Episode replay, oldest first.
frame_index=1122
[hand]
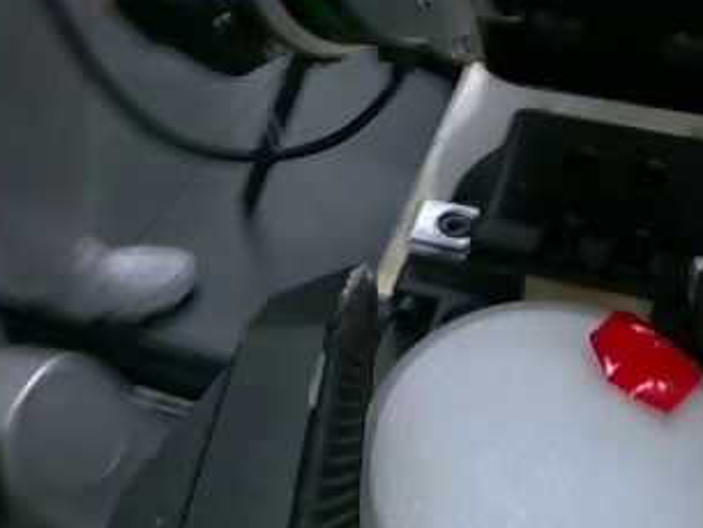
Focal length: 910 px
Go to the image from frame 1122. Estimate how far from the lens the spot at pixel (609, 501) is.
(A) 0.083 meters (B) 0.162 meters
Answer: (A) 0.083 meters
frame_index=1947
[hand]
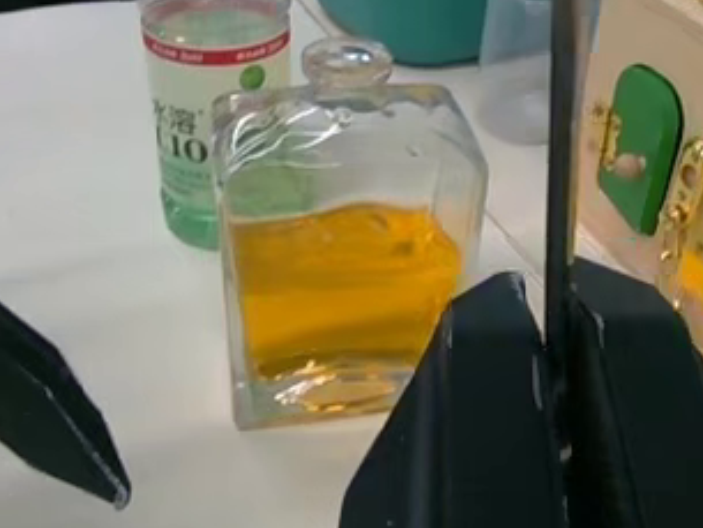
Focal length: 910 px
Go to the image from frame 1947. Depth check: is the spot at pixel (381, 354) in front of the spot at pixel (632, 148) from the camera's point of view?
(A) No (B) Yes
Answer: (B) Yes
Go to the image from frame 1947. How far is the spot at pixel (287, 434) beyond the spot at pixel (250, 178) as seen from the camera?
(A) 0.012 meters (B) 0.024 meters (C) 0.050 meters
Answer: (C) 0.050 meters
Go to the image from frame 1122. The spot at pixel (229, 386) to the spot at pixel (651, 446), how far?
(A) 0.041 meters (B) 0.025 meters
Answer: (A) 0.041 meters
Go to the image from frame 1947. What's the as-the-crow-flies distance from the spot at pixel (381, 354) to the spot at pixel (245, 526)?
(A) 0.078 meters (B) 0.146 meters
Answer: (A) 0.078 meters
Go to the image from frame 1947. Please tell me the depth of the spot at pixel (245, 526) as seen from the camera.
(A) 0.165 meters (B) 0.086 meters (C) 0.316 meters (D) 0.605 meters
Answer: (C) 0.316 meters
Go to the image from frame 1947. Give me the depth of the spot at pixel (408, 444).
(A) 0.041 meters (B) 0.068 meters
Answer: (B) 0.068 meters
